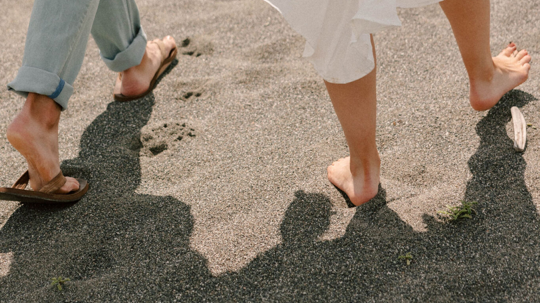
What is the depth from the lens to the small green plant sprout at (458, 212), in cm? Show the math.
Edges: (437, 215), (476, 203)
Real span across the view ≈ 8.2 cm
Apparent span = √((476 - 437)² + (215 - 203)²) = 41 px
Focal length ≈ 2480 px
Distance = focal length × real span / apparent span = 2480 × 8.2 / 41 = 496.0 cm
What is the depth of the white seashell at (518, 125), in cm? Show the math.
Edges: (517, 107), (521, 150)
Real span across the view ≈ 9.0 cm
Apparent span = √((521 - 517)² + (150 - 107)²) = 43 px
Distance = focal length × real span / apparent span = 2480 × 9.0 / 43 = 519.1 cm
